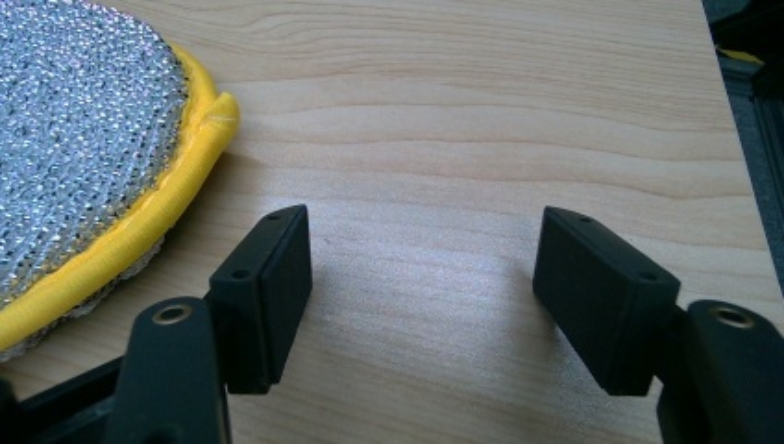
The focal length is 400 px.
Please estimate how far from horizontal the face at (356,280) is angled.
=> 0 deg
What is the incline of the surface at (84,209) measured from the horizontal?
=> 5 deg
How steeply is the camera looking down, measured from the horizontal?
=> 63 deg
